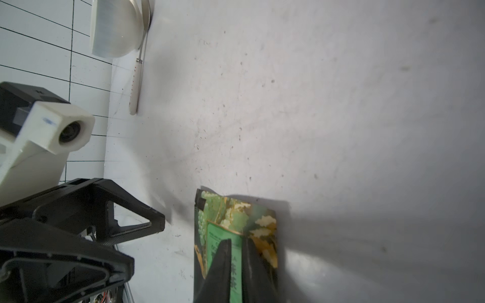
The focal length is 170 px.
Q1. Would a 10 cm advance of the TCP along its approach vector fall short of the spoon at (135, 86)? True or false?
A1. true

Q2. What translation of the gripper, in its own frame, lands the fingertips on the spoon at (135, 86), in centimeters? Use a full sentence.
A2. Using the gripper's own axes, the move from the fingertips to the spoon at (135, 86) is 17 cm to the left, 5 cm up and 24 cm forward.

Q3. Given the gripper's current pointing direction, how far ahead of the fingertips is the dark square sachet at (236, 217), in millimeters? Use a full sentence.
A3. Along the tool axis, the dark square sachet at (236, 217) sits beyond the tool tip by 15 mm.

